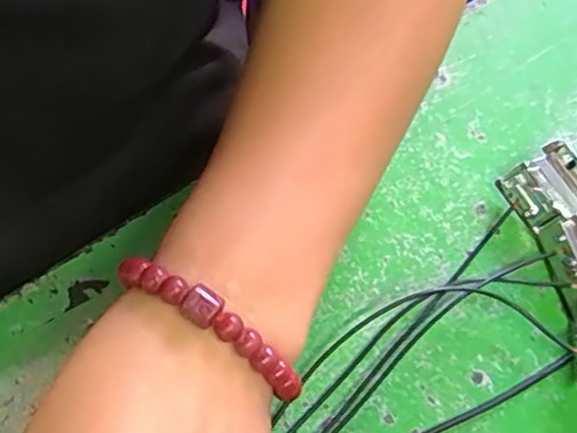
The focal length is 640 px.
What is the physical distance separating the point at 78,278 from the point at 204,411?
117 mm

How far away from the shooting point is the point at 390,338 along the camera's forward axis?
0.263 meters

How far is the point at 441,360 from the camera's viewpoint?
0.261 metres

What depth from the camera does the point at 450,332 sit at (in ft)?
0.876

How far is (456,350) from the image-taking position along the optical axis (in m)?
0.263

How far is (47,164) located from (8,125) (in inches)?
1.60

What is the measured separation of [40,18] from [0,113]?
0.049 m

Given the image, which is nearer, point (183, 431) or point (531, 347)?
point (183, 431)

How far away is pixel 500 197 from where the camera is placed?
29.6 centimetres

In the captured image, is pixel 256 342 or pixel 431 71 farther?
pixel 431 71

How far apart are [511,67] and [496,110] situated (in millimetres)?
30

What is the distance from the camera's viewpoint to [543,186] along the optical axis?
283mm

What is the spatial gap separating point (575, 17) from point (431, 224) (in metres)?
0.159

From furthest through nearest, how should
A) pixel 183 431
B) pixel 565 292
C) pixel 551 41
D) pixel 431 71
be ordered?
pixel 551 41, pixel 565 292, pixel 431 71, pixel 183 431

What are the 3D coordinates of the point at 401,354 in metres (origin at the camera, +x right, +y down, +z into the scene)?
(0.046, 0.057, 0.262)

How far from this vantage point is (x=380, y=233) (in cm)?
28.5

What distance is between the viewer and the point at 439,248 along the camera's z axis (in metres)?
0.284

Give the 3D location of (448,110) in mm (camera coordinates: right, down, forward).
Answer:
(77, -51, 318)

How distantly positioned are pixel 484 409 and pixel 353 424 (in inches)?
2.04

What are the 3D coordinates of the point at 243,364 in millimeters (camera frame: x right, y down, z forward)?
(-13, 42, 180)

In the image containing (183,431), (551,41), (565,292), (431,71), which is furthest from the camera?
(551,41)

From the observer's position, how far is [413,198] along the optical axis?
295 millimetres

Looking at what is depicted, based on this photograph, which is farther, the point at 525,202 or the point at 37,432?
the point at 525,202
